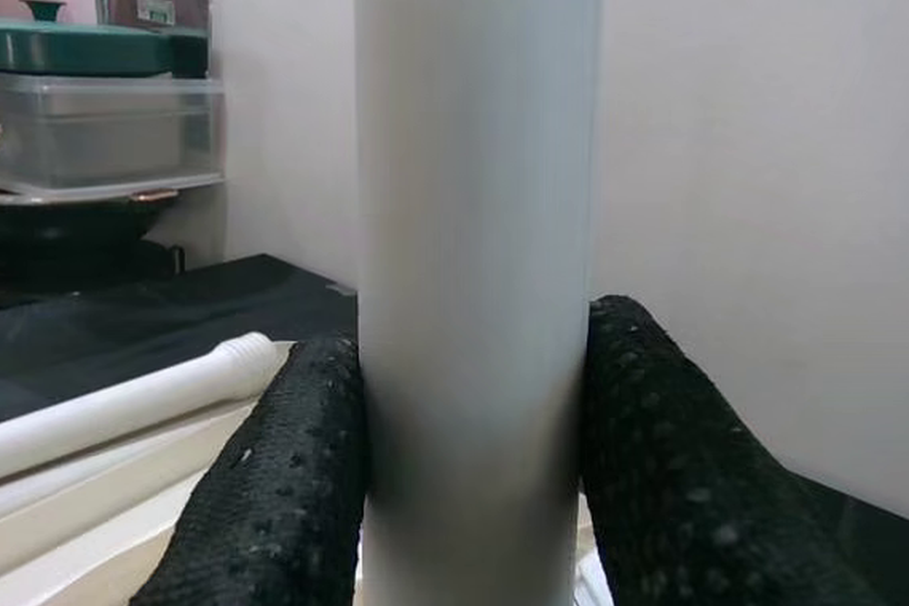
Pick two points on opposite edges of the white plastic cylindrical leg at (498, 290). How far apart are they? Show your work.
Physical size ≈ 2.8 cm
Endpoints: (361, 290), (586, 290)
Size in the image = 586 − 361 = 225 px
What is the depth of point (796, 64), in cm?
54.1
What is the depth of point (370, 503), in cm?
8.9
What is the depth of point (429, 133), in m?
0.072
